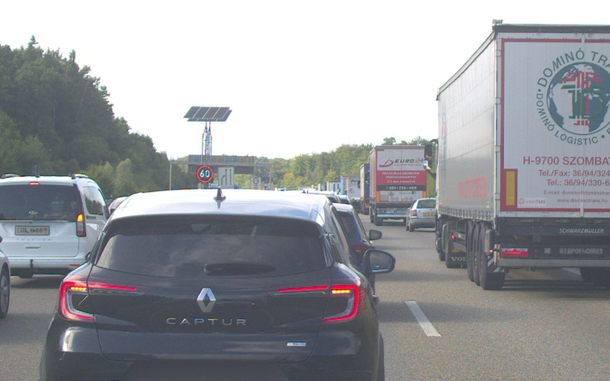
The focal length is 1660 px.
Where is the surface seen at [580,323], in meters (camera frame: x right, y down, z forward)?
(3.32, 1.59, 19.98)

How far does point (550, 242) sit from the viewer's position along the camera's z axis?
2380cm

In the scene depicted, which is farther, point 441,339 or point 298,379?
point 441,339

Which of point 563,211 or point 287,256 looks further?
point 563,211

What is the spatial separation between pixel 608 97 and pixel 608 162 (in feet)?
3.05

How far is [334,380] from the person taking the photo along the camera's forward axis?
26.3ft

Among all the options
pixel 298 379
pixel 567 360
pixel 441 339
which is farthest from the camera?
pixel 441 339

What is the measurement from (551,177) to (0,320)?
27.4 ft

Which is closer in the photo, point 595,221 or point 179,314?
point 179,314

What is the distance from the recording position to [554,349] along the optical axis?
1667cm

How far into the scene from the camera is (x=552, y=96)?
2384 cm

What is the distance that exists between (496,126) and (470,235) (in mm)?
8104

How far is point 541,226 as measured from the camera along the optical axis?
23928mm

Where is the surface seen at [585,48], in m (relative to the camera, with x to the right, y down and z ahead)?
(4.02, -2.03, 23.81)

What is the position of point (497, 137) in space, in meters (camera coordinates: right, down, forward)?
(3.05, -0.84, 26.36)

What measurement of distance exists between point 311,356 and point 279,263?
54 cm

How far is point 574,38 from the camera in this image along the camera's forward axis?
23815 millimetres

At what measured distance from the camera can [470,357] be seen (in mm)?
15420

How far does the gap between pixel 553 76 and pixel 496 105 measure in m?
2.63

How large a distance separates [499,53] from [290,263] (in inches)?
638

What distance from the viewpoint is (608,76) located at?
78.1 ft

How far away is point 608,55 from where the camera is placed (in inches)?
938

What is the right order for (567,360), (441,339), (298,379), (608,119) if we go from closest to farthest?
(298,379)
(567,360)
(441,339)
(608,119)
